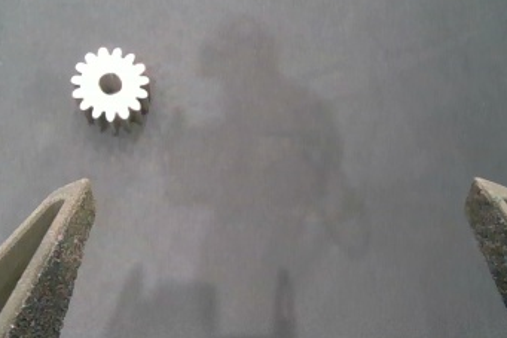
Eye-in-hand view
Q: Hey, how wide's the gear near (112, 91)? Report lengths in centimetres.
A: 4.9
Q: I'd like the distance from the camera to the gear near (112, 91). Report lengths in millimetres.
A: 338
